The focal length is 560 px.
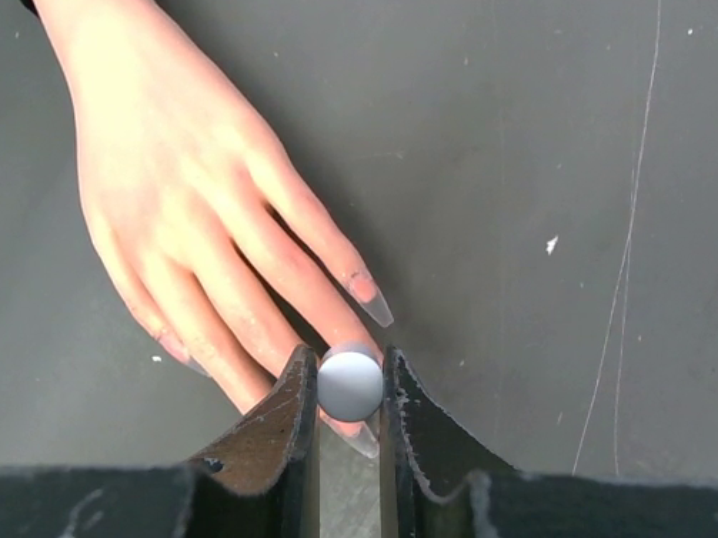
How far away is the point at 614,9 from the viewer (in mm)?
203

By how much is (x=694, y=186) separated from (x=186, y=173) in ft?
0.565

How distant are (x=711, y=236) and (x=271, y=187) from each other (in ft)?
0.484

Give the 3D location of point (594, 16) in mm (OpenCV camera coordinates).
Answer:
(87, -93, 205)

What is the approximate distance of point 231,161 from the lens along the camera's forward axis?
191 millimetres

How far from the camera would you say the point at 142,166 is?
0.647 ft

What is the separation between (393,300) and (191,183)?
82 millimetres

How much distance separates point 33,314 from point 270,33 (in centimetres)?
16.2

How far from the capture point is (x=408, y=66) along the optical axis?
0.221 m

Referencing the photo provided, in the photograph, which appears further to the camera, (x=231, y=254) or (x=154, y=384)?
(x=154, y=384)

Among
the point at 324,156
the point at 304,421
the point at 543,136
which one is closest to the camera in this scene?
the point at 304,421

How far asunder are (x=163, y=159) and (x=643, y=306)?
0.170 meters

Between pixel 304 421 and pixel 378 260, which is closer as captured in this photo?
pixel 304 421

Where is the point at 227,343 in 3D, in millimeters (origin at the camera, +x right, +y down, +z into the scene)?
(-46, 26, 195)

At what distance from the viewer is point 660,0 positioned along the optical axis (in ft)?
0.655

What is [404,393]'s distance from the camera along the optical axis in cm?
11.0

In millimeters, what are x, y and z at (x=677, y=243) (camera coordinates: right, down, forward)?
(107, -9, 184)

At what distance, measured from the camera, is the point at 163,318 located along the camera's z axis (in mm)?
212

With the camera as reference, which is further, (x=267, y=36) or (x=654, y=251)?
(x=267, y=36)

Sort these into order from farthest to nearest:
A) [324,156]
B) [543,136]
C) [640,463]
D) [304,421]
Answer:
1. [324,156]
2. [543,136]
3. [640,463]
4. [304,421]

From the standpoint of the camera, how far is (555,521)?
0.106 feet

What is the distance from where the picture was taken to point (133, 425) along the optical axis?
0.743ft

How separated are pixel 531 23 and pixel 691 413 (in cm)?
14.9
